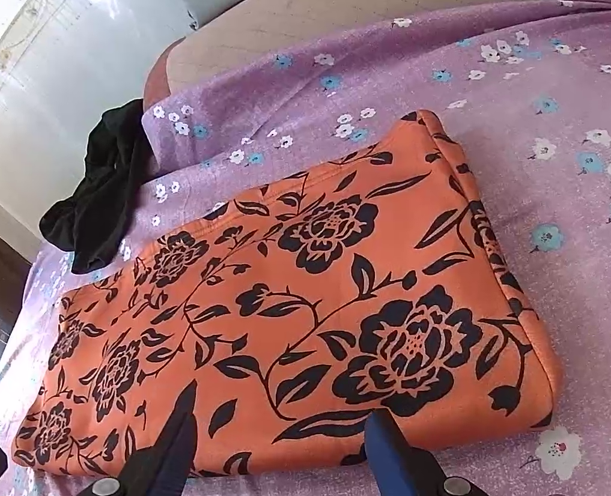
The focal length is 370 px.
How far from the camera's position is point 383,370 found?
170mm

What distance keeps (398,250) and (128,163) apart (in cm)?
56.6

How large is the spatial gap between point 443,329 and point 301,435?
0.276 ft

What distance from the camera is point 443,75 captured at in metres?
0.39

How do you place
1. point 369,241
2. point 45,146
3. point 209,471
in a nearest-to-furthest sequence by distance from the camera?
1. point 209,471
2. point 369,241
3. point 45,146

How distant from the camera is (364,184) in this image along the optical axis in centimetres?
28.6

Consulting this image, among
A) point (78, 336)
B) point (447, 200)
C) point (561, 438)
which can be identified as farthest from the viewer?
point (78, 336)

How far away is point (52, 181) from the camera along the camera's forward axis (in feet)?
3.14

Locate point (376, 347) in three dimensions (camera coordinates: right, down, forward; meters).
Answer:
(0.037, 0.050, 0.181)

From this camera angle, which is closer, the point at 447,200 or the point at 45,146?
the point at 447,200

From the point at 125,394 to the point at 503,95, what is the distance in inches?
17.50

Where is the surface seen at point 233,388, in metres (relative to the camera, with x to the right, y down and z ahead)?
(-0.041, 0.079, 0.196)

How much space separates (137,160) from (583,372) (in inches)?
26.20

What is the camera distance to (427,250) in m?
0.20

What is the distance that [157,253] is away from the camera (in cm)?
38.7

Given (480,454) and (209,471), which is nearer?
(480,454)

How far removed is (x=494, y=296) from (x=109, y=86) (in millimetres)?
946

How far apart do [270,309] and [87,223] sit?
0.48 m

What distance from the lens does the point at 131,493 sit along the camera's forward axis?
0.203 ft

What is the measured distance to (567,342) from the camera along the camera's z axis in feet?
0.49

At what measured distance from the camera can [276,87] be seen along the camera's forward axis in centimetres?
49.3

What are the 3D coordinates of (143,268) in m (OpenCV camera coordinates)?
(-0.183, 0.018, 0.392)
